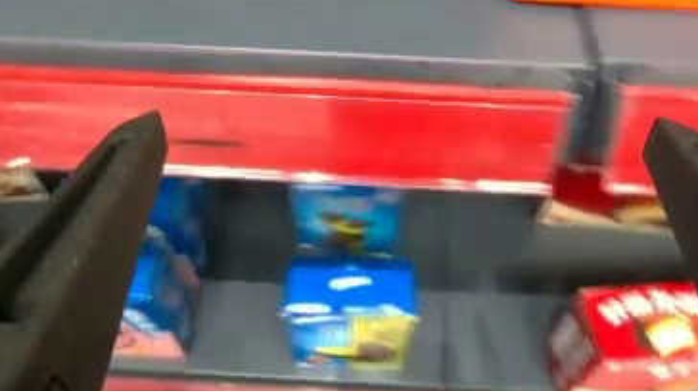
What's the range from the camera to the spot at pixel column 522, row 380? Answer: approx. 0.551 m
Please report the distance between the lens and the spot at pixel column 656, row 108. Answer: approx. 0.210 m
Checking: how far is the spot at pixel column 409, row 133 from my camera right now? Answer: approx. 0.222 m
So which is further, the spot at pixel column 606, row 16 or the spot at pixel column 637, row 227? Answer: the spot at pixel column 637, row 227
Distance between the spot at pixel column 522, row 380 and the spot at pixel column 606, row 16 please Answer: approx. 0.404 m
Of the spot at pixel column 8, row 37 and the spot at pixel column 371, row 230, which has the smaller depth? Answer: the spot at pixel column 8, row 37
